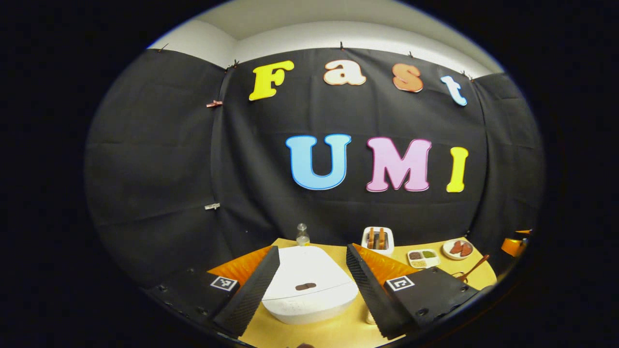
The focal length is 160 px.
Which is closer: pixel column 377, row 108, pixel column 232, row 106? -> Pretty sure it's pixel column 377, row 108.
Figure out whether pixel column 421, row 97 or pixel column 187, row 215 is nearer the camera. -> It's pixel column 421, row 97.
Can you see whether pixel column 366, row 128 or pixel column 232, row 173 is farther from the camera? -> Pixel column 232, row 173, by depth.
